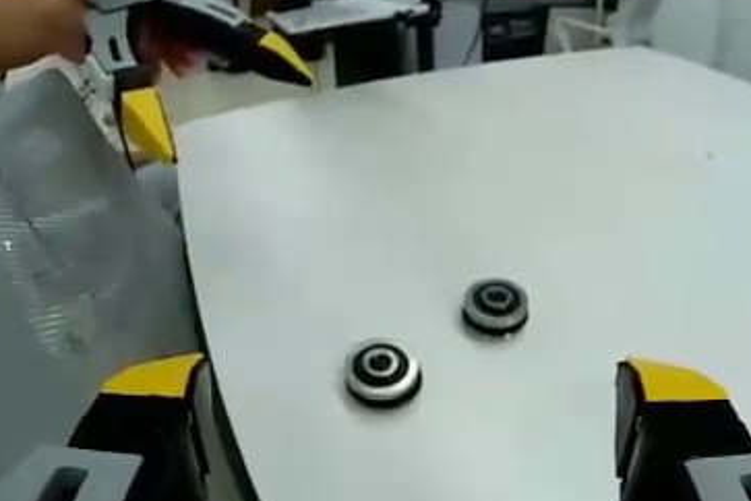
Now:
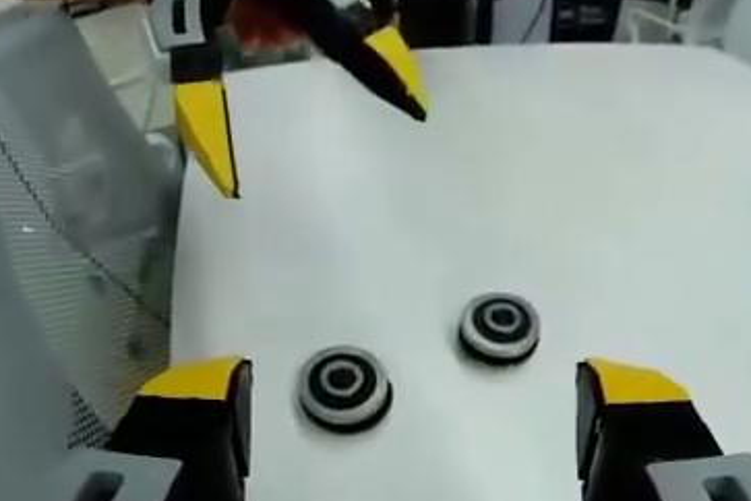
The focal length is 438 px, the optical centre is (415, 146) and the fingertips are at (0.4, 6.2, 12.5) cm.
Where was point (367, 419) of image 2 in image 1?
[404, 394]
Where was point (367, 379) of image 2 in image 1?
[401, 361]
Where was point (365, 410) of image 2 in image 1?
[402, 386]
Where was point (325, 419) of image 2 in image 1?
[370, 397]
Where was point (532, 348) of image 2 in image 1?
[524, 318]
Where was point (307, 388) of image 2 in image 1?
[352, 373]
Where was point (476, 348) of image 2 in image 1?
[479, 324]
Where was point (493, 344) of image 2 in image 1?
[493, 318]
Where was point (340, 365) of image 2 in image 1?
[377, 352]
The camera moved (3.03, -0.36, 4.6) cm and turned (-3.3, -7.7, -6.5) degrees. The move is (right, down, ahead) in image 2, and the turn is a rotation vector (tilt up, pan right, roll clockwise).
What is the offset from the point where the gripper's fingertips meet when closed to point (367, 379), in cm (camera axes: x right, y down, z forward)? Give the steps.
Same point in image 1: (401, 361)
Lens distortion: significant, but it mostly cancels in the depth
With the camera's turn undone = (401, 361) rotated by (3.3, 7.7, 6.5) degrees = (437, 331)
Parallax in x = 437 - 367 = 70 px
Pixels from centre = 437 - 415 = 22 px
Depth = (focal length * move right - pixels from centre * move ahead) / parallax = (438 * 3.03 - 22 * 4.6) / 70 = (1327.14 - 101.2) / 70 = 1225.94 / 70 = 17.5 cm
Right of the camera: about -2.1 cm
Down from the camera: about 10.4 cm
Offset = (right, down, depth) - fingertips = (-2.1, 10.4, 17.5) - (0.4, 6.2, 12.5) = (-2.5, 4.2, 5.0) cm
Would the fingertips close on that exact spot? no
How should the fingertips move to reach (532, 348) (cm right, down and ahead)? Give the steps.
Same point in image 1: (524, 318)
Lens distortion: too large to triangulate
Depth by eye: about 20.3 cm
Right of the camera: about 6.1 cm
Down from the camera: about 10.4 cm
Offset = (right, down, depth) - fingertips = (6.1, 10.4, 20.3) - (0.4, 6.2, 12.5) = (5.7, 4.2, 7.8) cm
Would the fingertips close on that exact spot? no
